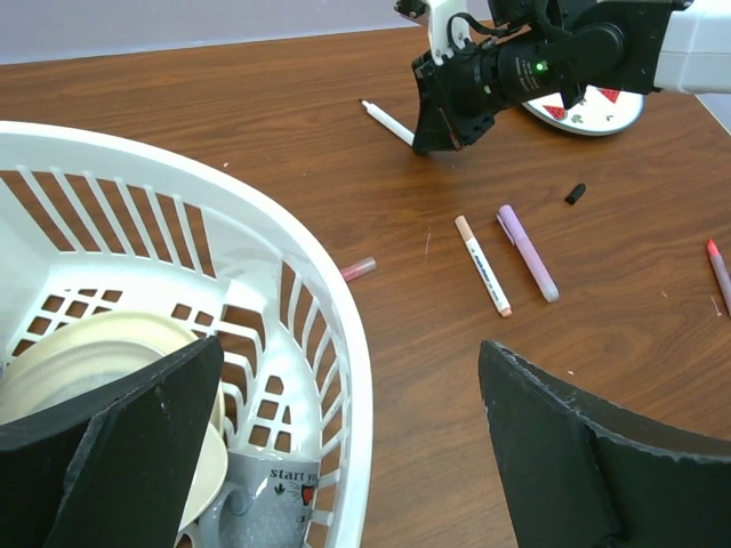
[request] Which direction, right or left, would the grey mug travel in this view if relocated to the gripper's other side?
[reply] right
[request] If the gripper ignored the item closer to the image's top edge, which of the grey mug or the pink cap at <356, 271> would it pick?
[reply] the grey mug
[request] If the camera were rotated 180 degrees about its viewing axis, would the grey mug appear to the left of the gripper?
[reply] no
